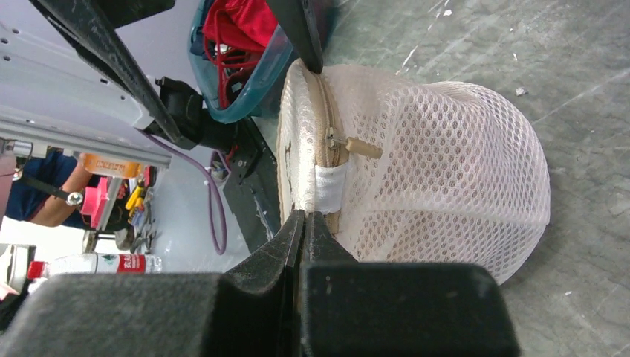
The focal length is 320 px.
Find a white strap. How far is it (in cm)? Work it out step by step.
Position in the image: (329, 175)
Opposite edges: (316, 188), (342, 188)
Span in the image = 342 - 316 = 26 px
Physical span ≈ 1.2 cm
Distance from the camera = focal length × physical span / span in the image = 320 × 1.2 / 26 = 14.8 cm
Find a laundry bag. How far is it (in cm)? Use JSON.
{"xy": [412, 158], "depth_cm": 15.6}
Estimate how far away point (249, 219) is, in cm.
47.7
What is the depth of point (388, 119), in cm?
15.3
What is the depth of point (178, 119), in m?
0.460
